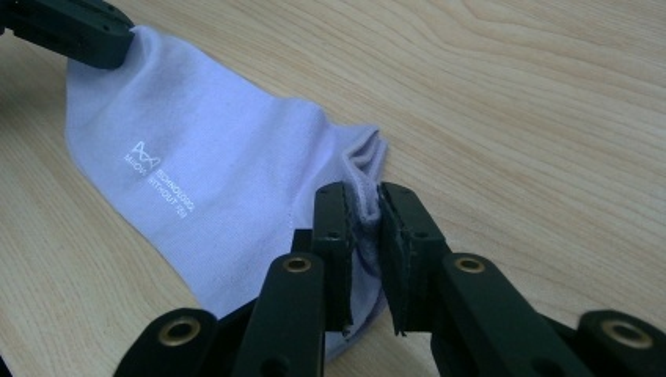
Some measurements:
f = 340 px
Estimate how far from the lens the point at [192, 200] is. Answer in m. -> 0.127 m.
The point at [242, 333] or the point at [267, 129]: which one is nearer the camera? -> The point at [242, 333].
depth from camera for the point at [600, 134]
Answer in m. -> 0.140 m.
